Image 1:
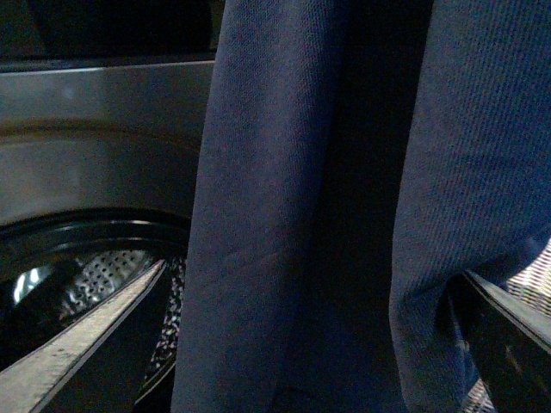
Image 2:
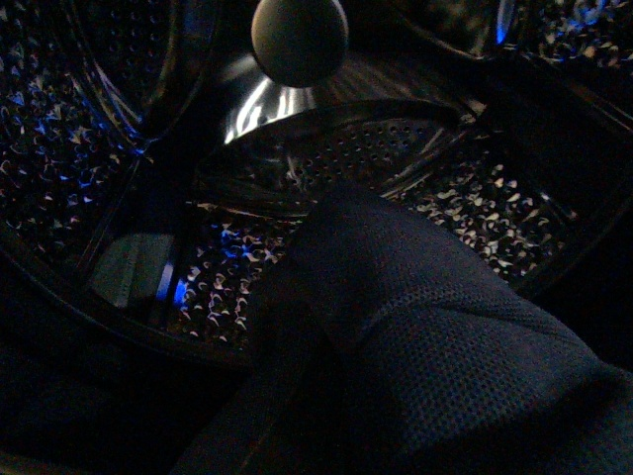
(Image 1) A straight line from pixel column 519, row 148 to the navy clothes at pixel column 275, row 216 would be 72 millimeters long.
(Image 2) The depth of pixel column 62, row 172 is 371 millimeters.
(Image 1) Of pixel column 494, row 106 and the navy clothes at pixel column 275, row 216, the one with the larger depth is the navy clothes at pixel column 275, row 216.
